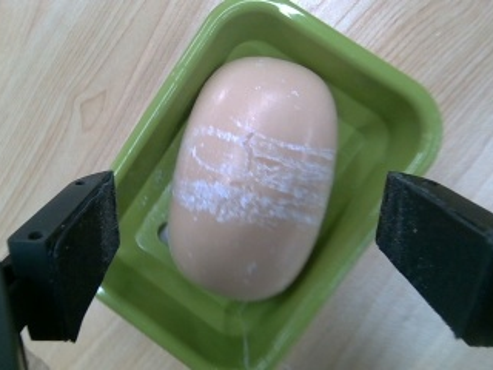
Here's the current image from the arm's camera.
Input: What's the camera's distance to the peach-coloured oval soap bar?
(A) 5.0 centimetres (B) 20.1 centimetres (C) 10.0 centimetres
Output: C
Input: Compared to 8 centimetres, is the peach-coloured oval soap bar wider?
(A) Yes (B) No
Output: B
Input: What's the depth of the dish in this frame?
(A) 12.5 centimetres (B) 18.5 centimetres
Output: A
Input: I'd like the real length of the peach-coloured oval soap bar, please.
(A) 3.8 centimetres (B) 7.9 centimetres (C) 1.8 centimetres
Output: B
